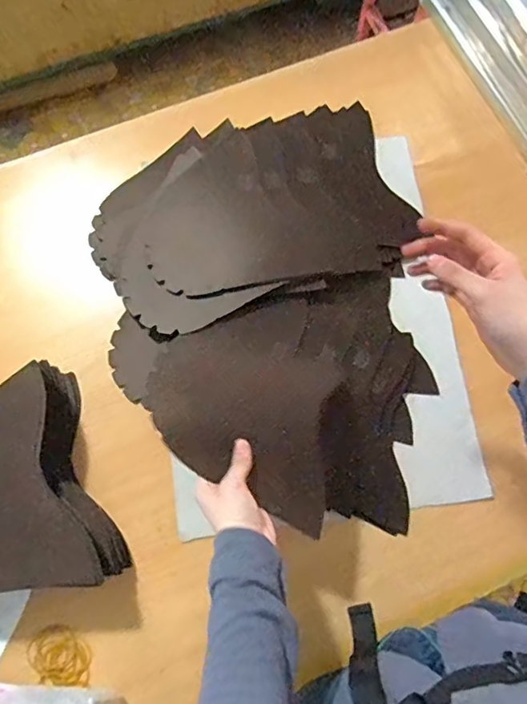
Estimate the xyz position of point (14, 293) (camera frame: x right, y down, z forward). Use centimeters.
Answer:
(-33.4, -7.9, 71.8)

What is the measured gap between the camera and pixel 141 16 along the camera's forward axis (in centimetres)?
141.0

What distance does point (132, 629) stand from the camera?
2.066 feet

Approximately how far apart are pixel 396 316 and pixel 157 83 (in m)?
1.23

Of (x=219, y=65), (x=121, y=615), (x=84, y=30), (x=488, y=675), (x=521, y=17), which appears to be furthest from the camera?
(x=219, y=65)

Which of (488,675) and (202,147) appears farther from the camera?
(202,147)

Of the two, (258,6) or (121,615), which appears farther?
(258,6)

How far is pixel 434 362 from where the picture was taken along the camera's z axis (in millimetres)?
711

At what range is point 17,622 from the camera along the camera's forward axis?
0.63m

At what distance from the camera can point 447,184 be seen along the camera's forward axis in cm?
82.1

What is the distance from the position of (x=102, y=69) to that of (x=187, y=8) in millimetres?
286

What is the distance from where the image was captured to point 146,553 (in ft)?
2.14

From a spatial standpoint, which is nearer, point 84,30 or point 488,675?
point 488,675

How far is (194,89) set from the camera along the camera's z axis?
162.9cm

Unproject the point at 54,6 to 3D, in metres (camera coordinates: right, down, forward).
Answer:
(-0.517, -0.855, 1.323)

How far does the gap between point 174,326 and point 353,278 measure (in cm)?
24.7

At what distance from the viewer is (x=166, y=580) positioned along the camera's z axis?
0.65 m

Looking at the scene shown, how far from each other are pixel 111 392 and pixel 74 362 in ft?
0.22

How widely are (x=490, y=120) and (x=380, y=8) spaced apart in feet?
3.07

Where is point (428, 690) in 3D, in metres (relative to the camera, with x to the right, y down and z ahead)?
(0.118, 0.242, 0.382)

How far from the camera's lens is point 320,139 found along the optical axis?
0.75 metres

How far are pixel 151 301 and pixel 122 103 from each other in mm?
1144

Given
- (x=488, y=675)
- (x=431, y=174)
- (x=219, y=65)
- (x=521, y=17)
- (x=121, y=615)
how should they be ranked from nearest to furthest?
(x=488, y=675), (x=121, y=615), (x=521, y=17), (x=431, y=174), (x=219, y=65)
